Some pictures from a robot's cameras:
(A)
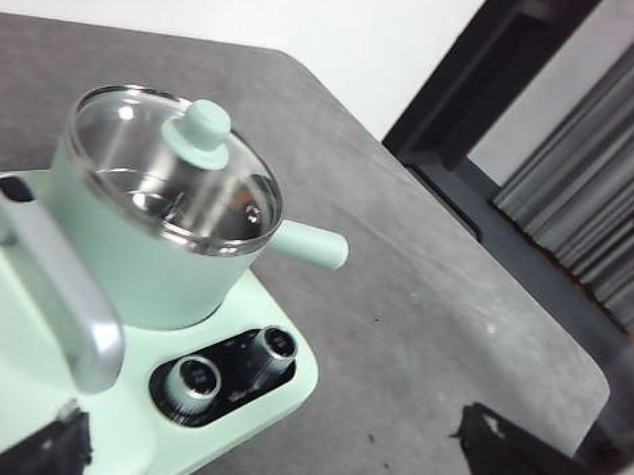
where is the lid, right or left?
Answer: Left.
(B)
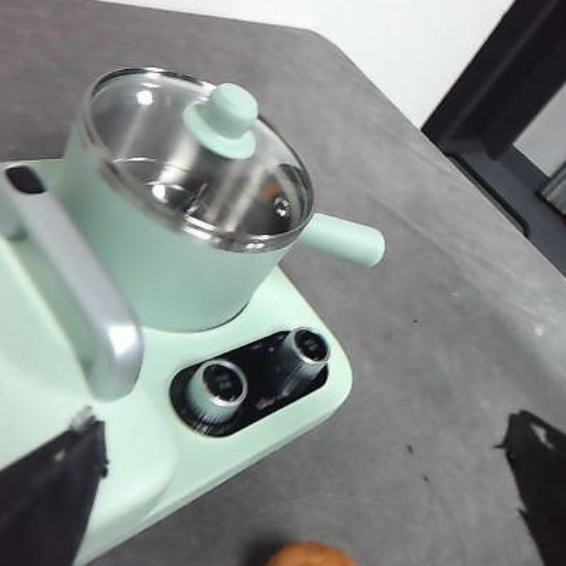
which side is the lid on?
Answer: Left.
